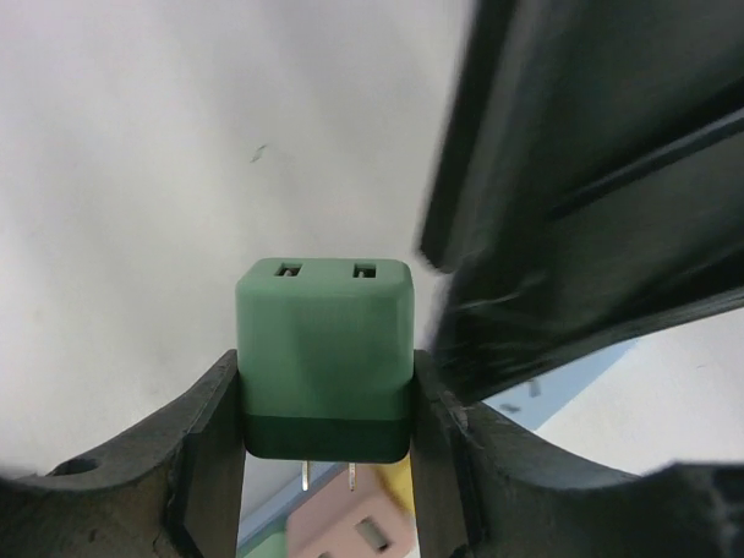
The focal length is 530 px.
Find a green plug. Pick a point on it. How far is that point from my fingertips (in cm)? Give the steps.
Where the fingertips would meet: at (329, 361), depth ≈ 14.9 cm
Green plug: at (326, 308), depth ≈ 11.3 cm
Forward = object depth - fingertip depth = 11.3 - 14.9 = -3.6 cm
Right of the fingertips ≈ 0.0 cm
Down from the fingertips ≈ -1.6 cm
Total distance = √(forward² + right² + down²) = √((-3.6)² + 0.0² + (-1.6)²) = 3.9 cm
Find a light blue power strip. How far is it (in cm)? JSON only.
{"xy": [531, 403], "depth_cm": 22.2}
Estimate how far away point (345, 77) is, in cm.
24.8
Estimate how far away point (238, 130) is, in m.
0.244
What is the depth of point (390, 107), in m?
0.249
